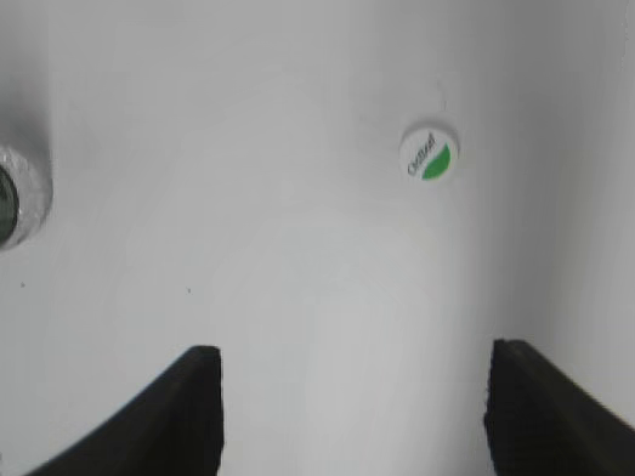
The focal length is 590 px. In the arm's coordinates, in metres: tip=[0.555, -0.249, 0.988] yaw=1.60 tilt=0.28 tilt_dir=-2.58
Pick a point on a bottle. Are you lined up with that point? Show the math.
Bottle: pixel (10, 185)
Going straight down, the gripper lands at: (402, 239)
Error right in the image ~ -0.201 m
Error up in the image ~ 0.029 m
Image right, in the arm's axes = (cos(yaw), sin(yaw)) = (cos(1.60), sin(1.60)) = (-0.029, 1.000)
Image up, in the arm's axes = (-sin(yaw), cos(yaw)) = (-1.000, -0.029)
Move = error right * image right + error up * image up = -0.201 * (-0.029, 1.000) + 0.029 * (-1.000, -0.029) = (-0.023, -0.202) m
Goal = tip + move = (0.555, -0.249) + (-0.023, -0.202) = (0.532, -0.451) m
Distance to move = sqrt((-0.023)**2 + (-0.202)**2) = 0.203 m
Lined up (within 0.02 m)? 0.203 >= 0.02, so no
